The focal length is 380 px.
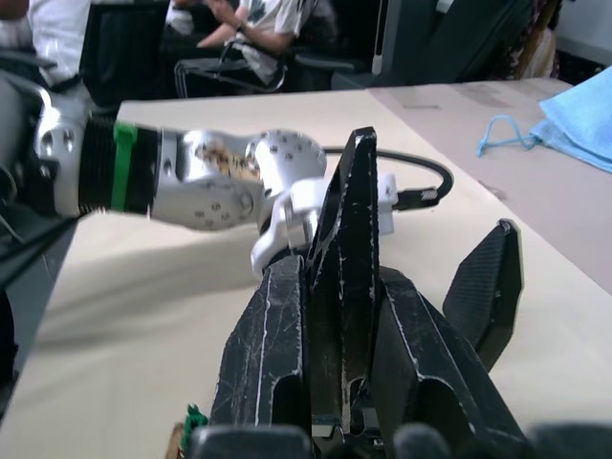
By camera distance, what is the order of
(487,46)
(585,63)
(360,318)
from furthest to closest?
(585,63) → (487,46) → (360,318)

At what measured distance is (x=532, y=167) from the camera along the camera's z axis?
1.424 ft

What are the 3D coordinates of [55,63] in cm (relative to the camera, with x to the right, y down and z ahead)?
(-82.5, -53.9, 119.8)

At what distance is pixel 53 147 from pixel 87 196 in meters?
0.031

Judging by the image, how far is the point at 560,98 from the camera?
503mm

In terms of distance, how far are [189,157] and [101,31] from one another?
1.275 meters

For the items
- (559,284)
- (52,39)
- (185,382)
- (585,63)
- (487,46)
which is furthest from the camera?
(52,39)

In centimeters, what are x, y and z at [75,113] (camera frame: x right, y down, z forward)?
(-13.0, -6.4, 20.4)

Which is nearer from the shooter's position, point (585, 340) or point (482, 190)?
point (585, 340)

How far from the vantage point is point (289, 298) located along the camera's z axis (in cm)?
7.1

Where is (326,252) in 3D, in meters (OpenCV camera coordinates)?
(0.003, 0.005, 0.075)

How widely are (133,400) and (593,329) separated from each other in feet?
0.939

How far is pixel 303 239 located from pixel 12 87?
0.173m

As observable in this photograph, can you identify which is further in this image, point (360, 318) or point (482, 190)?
point (482, 190)

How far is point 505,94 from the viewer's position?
2.181 feet

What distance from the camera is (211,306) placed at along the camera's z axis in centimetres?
25.6

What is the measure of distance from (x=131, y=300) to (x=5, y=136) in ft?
0.407

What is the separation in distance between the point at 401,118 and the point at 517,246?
1.561ft

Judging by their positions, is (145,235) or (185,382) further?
(145,235)

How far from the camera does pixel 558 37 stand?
0.917m

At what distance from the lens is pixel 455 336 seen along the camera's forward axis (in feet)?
0.216

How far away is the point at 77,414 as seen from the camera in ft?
0.634

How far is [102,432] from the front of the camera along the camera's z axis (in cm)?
18.6
